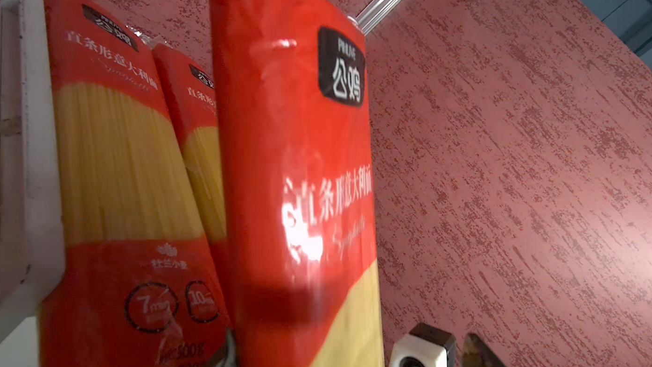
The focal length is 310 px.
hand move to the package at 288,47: 1.6cm left, then 7.9cm up, then 2.0cm forward
